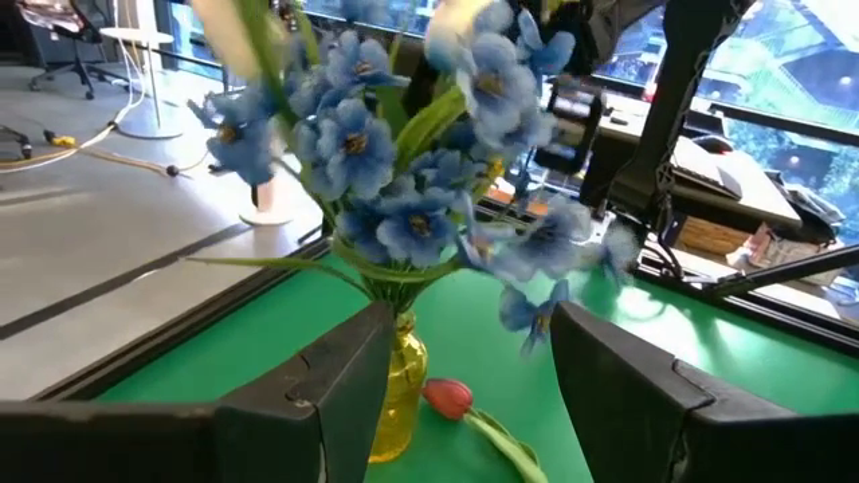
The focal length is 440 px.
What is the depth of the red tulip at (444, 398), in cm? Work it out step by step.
Real size ≈ 3.1 cm
Edges: (437, 409), (458, 381)
Apparent size = √((458 − 437)² + (409 − 381)²) = 35 px
Distance from the camera = focal length × real size / apparent size = 440 × 3.1 / 35 = 39.0 cm
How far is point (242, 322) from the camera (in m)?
0.471
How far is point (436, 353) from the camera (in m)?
0.480
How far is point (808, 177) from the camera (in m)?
2.774
